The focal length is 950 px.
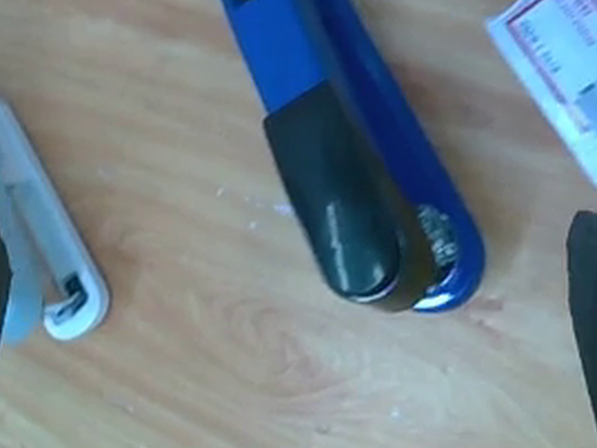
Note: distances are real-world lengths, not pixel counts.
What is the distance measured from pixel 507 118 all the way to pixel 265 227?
0.094 meters

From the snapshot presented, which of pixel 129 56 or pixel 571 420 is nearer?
pixel 571 420

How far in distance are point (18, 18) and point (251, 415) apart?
0.188 m

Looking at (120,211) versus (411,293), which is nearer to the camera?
(411,293)

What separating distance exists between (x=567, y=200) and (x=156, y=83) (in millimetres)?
159

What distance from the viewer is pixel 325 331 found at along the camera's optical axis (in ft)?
1.102

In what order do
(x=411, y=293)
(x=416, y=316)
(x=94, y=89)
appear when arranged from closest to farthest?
1. (x=411, y=293)
2. (x=416, y=316)
3. (x=94, y=89)

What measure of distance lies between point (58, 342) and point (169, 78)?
0.115 m

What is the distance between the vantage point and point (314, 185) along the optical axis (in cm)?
27.8

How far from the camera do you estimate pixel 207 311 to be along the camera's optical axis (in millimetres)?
355

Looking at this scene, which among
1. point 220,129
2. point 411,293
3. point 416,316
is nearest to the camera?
point 411,293

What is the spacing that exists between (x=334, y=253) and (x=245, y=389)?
0.089 metres

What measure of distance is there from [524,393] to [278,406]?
8.7 cm

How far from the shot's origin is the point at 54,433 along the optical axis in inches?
15.24

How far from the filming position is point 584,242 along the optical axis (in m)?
0.138

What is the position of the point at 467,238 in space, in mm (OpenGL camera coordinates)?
(52, -4, -298)

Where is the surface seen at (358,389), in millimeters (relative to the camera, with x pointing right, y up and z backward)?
(20, -55, -331)

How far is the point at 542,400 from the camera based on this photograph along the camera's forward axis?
0.305 metres

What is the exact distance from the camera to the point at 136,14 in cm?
36.5

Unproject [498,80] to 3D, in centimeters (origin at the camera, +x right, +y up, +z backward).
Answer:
(6.5, 4.7, -30.7)

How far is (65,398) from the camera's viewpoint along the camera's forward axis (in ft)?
1.261

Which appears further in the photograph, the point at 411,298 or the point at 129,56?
the point at 129,56

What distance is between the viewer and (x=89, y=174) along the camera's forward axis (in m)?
0.377
